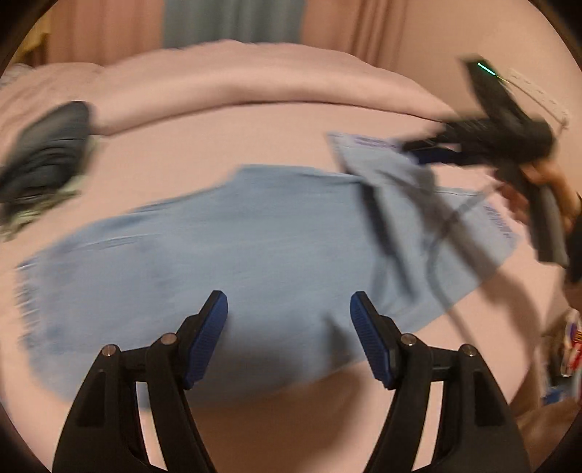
Q: distance between the spot at (x=442, y=98) and the spot at (x=256, y=159) in m?
Straight-line distance, the spot at (x=442, y=98) to the spot at (x=256, y=159): 1.289 metres.
Distance of the spot at (x=256, y=159) from the lens in m?
The spot at (x=256, y=159) sits 0.285 metres from the camera.
Tell me the distance from the camera to the spot at (x=371, y=381). I need it in m.
Seen from the camera, the spot at (x=371, y=381) lies at a depth of 0.138 metres.
distance from camera to the spot at (x=311, y=400) in m?
The range from the camera to the spot at (x=311, y=400) is 0.130 metres.
I'm checking: the spot at (x=154, y=153) further than 0.2 metres from the camera? (yes/no)
Yes.
